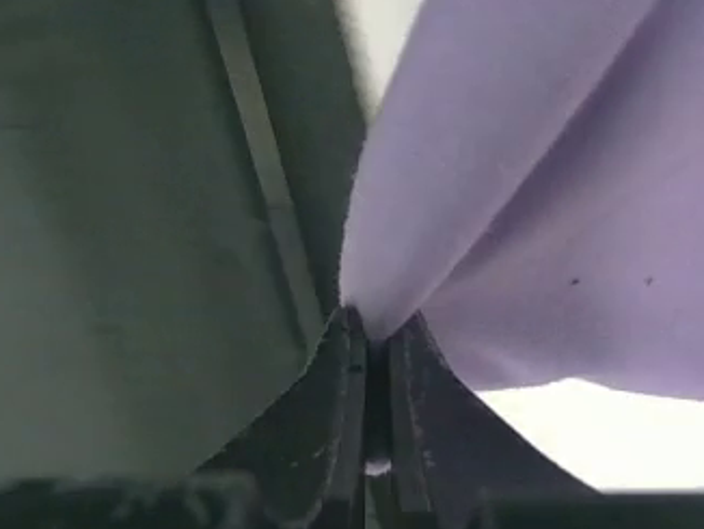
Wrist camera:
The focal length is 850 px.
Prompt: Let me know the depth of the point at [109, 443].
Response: Looks like 10.6 inches.

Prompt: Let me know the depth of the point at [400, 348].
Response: Looks like 4.8 inches.

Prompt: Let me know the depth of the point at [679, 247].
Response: Looks like 7.9 inches.

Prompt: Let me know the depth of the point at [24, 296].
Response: Looks like 10.1 inches.

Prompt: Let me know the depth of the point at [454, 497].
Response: Looks like 2.8 inches.

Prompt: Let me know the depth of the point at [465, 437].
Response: Looks like 3.5 inches.

